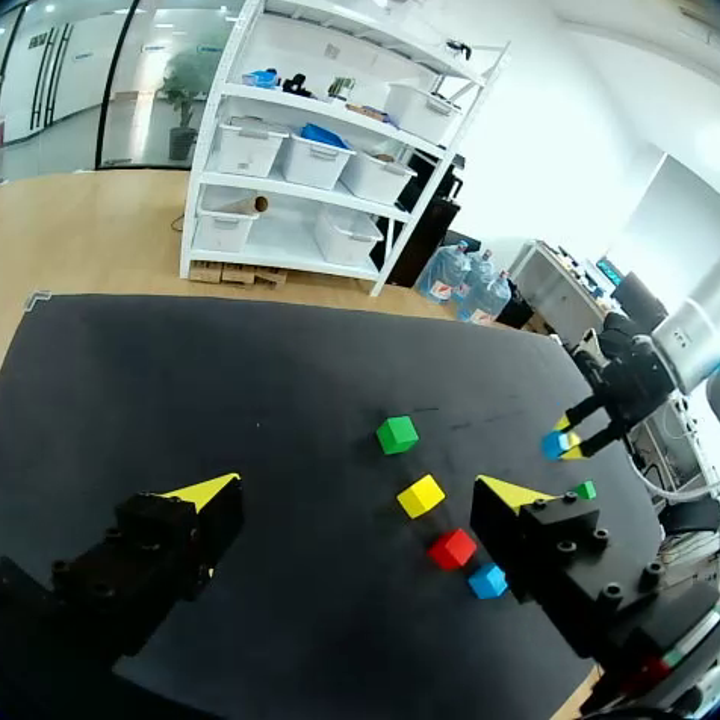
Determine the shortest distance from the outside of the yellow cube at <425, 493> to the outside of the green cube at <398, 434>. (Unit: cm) 3.9
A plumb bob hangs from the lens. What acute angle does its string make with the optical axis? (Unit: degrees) 49
